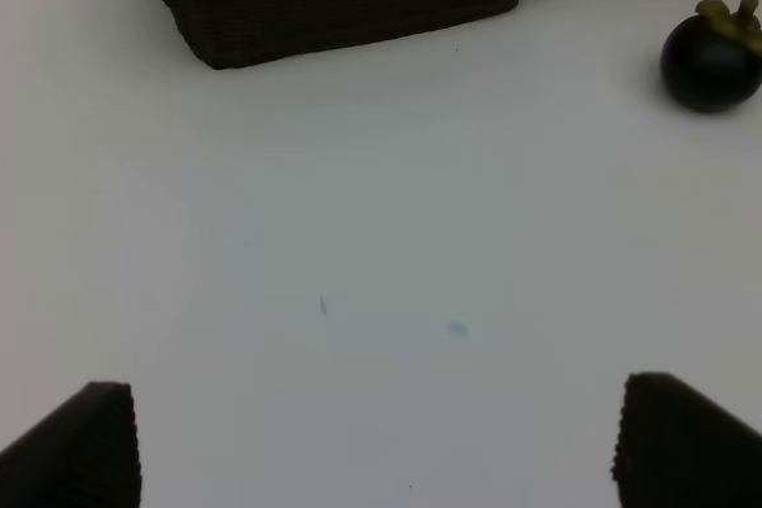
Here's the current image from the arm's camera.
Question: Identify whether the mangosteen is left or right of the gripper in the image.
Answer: right

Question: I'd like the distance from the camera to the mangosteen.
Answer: 46.8 cm

